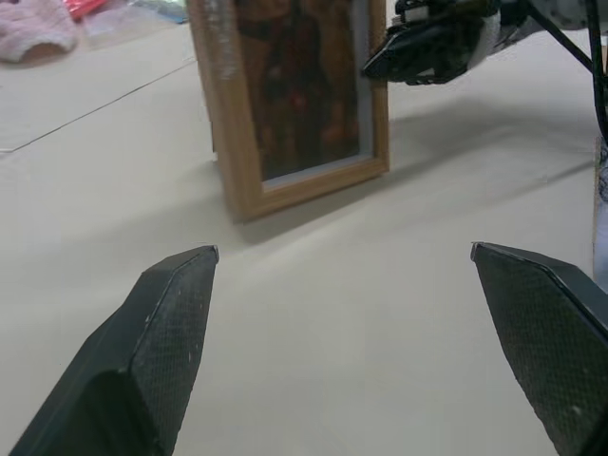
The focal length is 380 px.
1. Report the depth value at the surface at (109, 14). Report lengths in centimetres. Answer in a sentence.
The estimated depth of the surface at (109, 14) from the camera is 50.5 cm.
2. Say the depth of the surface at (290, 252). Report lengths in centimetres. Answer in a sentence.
The surface at (290, 252) has a depth from the camera of 22.8 cm.
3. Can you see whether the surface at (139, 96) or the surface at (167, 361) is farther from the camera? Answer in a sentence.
Comparing the surface at (139, 96) with the surface at (167, 361), the object at greater depth is the surface at (139, 96).
